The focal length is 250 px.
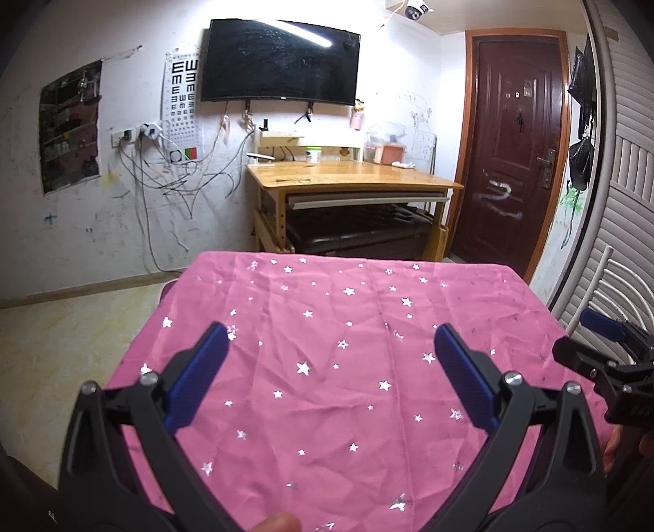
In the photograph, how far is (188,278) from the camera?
12.73 inches

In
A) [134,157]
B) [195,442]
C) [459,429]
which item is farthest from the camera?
[134,157]

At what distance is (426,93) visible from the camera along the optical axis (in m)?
1.665

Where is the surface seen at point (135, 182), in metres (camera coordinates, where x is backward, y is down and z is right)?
(-1.135, -0.458, -1.184)

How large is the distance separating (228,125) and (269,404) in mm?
1508

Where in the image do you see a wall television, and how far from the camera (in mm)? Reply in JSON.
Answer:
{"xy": [282, 61], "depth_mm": 1127}

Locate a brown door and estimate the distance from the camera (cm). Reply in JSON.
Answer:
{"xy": [511, 139], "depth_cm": 131.9}

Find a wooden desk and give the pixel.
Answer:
[352, 176]

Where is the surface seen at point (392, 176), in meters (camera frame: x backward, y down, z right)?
(-1.272, -0.439, 0.328)

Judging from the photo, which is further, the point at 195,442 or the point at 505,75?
the point at 505,75

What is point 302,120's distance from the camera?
4.692ft

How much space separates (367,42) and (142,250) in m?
2.113

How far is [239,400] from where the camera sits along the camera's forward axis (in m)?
0.177

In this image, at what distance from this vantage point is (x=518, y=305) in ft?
1.017

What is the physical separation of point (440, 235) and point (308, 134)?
104.2cm

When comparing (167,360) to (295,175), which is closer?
(167,360)

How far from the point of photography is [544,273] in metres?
1.234

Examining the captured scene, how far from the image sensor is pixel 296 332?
259mm

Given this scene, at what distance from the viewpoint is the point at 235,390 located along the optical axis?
185 mm

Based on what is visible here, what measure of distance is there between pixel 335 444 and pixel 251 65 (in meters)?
1.606
